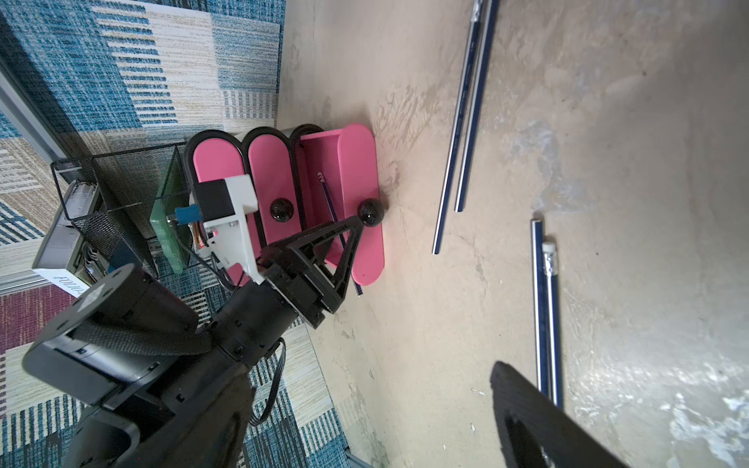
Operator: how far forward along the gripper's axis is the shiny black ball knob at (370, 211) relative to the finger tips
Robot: 0.208 meters.
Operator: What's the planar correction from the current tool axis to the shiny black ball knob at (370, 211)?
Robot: 0.001 meters to the left, 0.024 meters down.
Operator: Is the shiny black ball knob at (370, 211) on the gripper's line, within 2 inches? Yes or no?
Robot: Yes.
